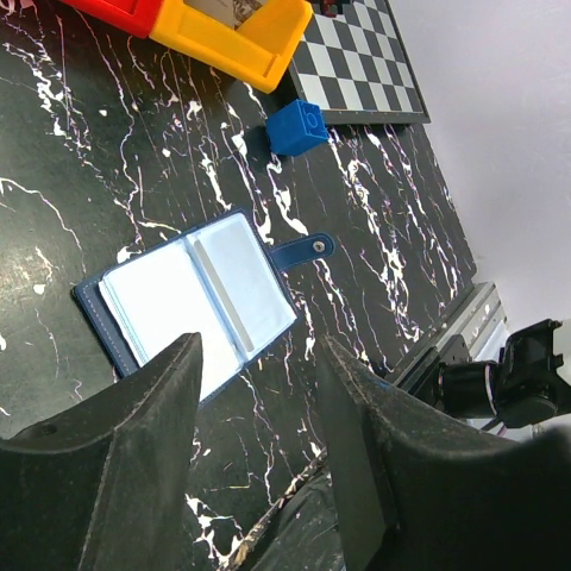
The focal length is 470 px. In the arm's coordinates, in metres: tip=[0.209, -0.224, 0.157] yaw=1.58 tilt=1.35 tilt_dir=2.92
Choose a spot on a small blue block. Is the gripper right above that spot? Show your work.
Small blue block: pixel (297, 125)
Going straight down, the gripper lands at: (64, 392)
Gap right in the image ~ 0.138 m
Gap up in the image ~ 0.231 m
Image right, in the arm's axes = (cos(yaw), sin(yaw)) = (cos(1.58), sin(1.58)) = (-0.009, 1.000)
Image up, in the arm's axes = (-sin(yaw), cos(yaw)) = (-1.000, -0.009)
Move = gap right * image right + gap up * image up = 0.138 * (-0.009, 1.000) + 0.231 * (-1.000, -0.009) = (-0.232, 0.136) m
Goal = tip + move = (0.209, -0.224) + (-0.232, 0.136) = (-0.023, -0.088) m
Distance to move = sqrt((-0.232)**2 + 0.136**2) = 0.269 m
Lined up (within 0.02 m)? 0.269 >= 0.02, so no
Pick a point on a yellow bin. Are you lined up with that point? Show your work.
Yellow bin: pixel (255, 52)
Going straight down, the gripper lands at: (64, 392)
Gap right in the image ~ 0.081 m
Gap up in the image ~ 0.262 m
Image right, in the arm's axes = (cos(yaw), sin(yaw)) = (cos(1.58), sin(1.58)) = (-0.009, 1.000)
Image up, in the arm's axes = (-sin(yaw), cos(yaw)) = (-1.000, -0.009)
Move = gap right * image right + gap up * image up = 0.081 * (-0.009, 1.000) + 0.262 * (-1.000, -0.009) = (-0.263, 0.079) m
Goal = tip + move = (0.209, -0.224) + (-0.263, 0.079) = (-0.054, -0.145) m
Distance to move = sqrt((-0.263)**2 + 0.079**2) = 0.275 m
Lined up (within 0.02 m)? 0.275 >= 0.02, so no
